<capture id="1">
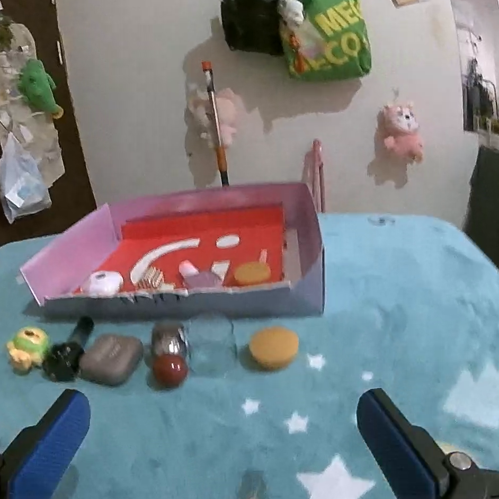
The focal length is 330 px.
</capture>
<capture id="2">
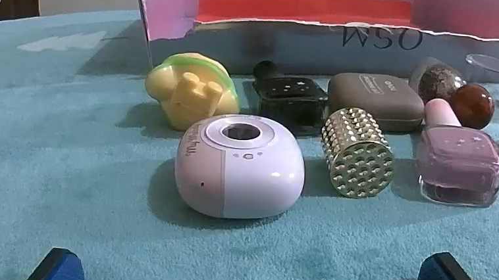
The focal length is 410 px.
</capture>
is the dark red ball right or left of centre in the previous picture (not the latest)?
left

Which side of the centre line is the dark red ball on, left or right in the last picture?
right

